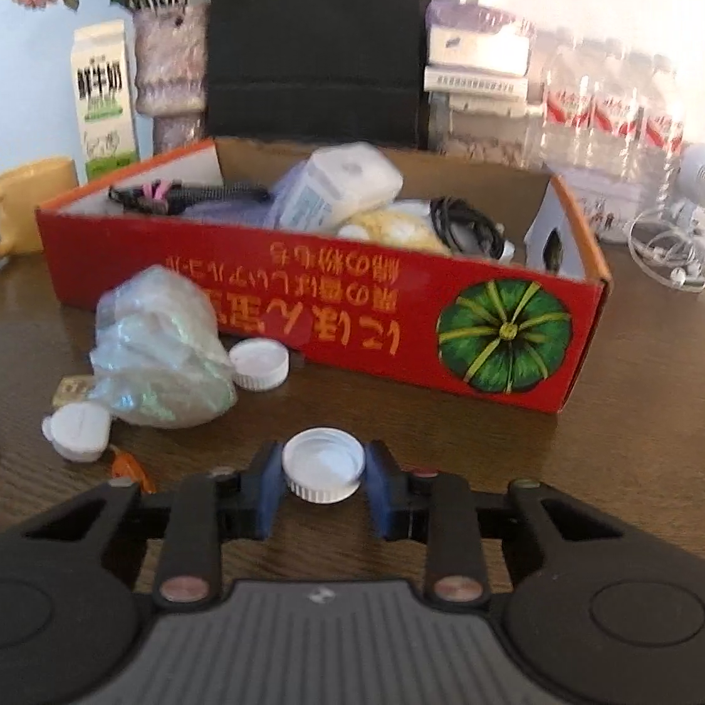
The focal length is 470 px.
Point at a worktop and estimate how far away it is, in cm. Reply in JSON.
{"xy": [667, 455], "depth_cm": 17.5}
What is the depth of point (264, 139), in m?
0.510
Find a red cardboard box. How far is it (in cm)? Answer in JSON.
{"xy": [322, 323], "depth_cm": 22.1}
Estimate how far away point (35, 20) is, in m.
0.602
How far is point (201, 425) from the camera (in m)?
0.201
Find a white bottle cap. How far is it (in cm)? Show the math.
Location: (323, 464)
Opposite edges: (323, 427), (323, 504)
Size in the image = 504 - 427 = 77 px
True size: about 2.6 cm
Depth = focal length * true size / size in the image = 470 * 2.6 / 77 = 15.9 cm
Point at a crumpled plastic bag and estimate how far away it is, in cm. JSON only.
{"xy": [162, 351], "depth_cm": 16.8}
